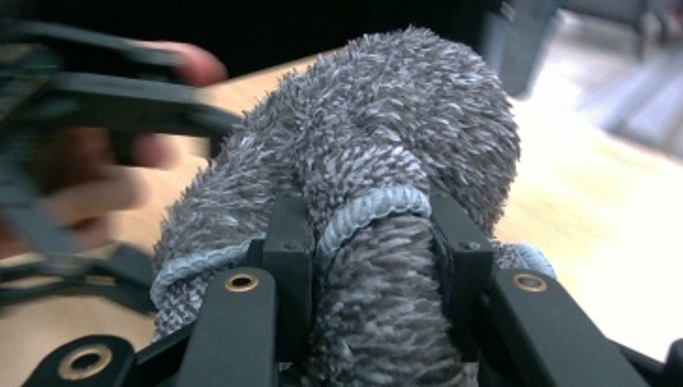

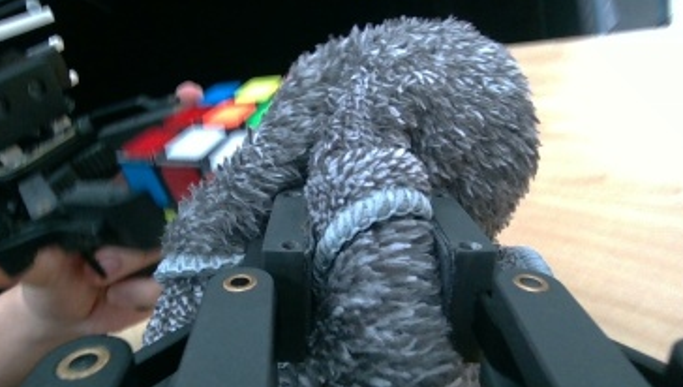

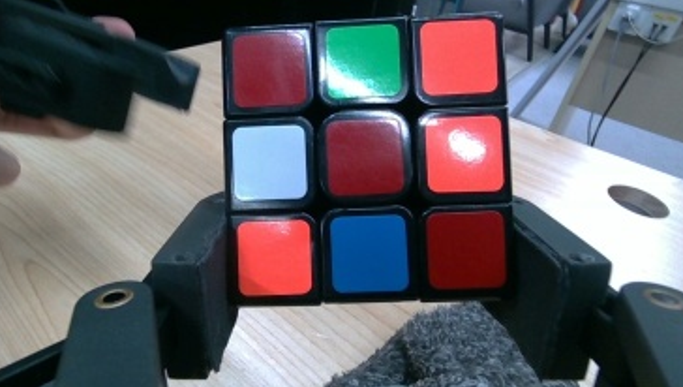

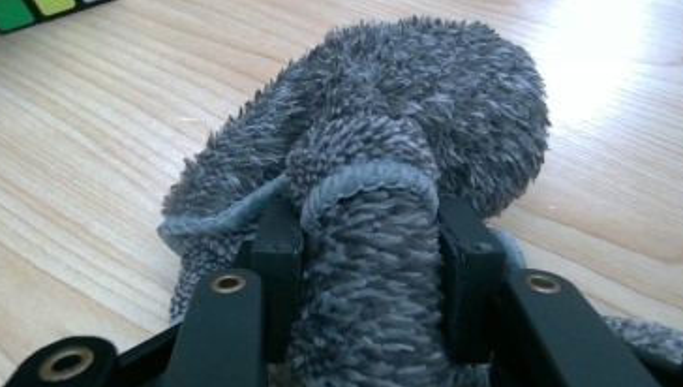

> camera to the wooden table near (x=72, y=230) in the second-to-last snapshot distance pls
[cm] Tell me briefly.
About 26.4 cm.
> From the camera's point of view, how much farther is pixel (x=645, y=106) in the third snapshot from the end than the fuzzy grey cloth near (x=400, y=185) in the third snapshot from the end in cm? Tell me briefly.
Just about 25.4 cm.
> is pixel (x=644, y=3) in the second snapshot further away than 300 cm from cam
no
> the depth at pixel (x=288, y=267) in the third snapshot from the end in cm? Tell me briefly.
Roughly 7.1 cm.
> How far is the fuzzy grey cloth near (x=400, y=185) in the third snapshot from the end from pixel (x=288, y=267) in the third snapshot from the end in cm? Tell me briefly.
My estimate is 2.7 cm.
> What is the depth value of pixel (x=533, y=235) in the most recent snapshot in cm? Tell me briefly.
Looks like 13.8 cm.
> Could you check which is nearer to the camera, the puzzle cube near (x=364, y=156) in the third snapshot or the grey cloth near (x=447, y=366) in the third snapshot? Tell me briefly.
the puzzle cube
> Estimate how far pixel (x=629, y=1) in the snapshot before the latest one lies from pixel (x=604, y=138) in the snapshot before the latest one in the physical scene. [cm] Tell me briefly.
Just about 44.3 cm.
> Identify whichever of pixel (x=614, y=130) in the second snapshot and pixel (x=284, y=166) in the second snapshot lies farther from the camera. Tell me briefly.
Pixel (x=614, y=130) in the second snapshot is further.
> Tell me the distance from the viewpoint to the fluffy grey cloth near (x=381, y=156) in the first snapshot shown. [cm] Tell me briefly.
The depth is 8.7 cm.
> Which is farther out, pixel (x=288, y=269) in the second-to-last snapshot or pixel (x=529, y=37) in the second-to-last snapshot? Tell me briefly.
Pixel (x=529, y=37) in the second-to-last snapshot is more distant.
